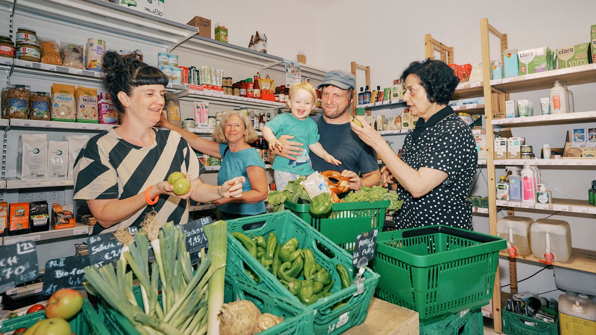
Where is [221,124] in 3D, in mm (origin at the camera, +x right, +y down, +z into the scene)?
(-722, -405, 2986)

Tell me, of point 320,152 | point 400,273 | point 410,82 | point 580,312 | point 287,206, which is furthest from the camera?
point 580,312

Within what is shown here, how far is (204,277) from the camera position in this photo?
984 mm

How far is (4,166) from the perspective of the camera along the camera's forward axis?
8.72ft

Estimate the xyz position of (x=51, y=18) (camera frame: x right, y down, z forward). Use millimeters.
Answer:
(-2266, -1373, 2922)

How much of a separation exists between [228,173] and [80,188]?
131 centimetres

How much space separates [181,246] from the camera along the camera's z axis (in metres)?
1.01

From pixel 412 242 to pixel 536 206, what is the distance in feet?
7.99

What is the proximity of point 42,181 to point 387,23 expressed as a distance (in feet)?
16.6

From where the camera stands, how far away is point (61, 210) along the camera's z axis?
8.60 ft

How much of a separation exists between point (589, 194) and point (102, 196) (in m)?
4.13

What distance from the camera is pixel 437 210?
1721 mm

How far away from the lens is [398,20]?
5062mm

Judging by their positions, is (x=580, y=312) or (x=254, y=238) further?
(x=580, y=312)

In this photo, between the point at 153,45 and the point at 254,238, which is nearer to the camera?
the point at 254,238

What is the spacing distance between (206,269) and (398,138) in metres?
4.48

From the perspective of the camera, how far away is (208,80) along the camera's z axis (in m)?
3.59

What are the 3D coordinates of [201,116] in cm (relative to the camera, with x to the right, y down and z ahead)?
(-109, -57, 359)

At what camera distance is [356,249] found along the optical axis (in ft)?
3.25

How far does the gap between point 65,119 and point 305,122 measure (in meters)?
1.98

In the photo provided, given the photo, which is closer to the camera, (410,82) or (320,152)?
(410,82)

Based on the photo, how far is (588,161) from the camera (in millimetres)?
2850

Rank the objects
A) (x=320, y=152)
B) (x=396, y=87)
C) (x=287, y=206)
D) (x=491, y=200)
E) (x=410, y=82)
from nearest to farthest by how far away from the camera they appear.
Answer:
1. (x=287, y=206)
2. (x=410, y=82)
3. (x=320, y=152)
4. (x=491, y=200)
5. (x=396, y=87)
